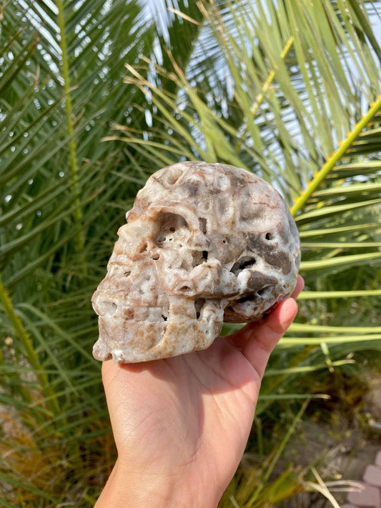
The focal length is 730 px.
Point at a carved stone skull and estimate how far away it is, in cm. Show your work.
Location: (194, 262)
Edge pixels: (93, 355), (272, 188)
Size in the image = √((272 − 93)² + (355 − 188)²) = 245 px
Actual size ≈ 12.5 cm
Depth = focal length × actual size / size in the image = 730 × 12.5 / 245 = 37.2 cm
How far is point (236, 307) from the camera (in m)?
0.397
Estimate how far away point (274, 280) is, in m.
0.389
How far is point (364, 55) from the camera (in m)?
0.419
